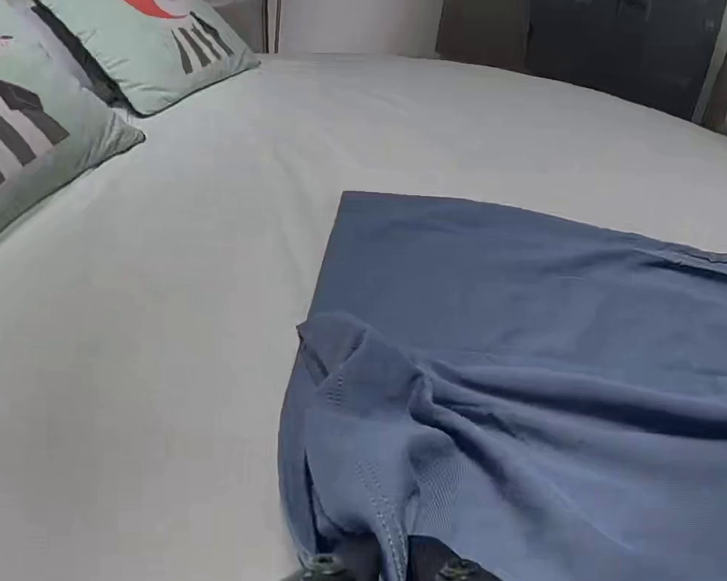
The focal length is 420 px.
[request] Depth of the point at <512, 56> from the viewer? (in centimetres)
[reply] Its depth is about 162.4 cm.
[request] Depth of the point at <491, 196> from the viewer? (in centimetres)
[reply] Its depth is about 36.9 cm.
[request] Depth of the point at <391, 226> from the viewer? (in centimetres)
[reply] Its depth is about 31.5 cm.
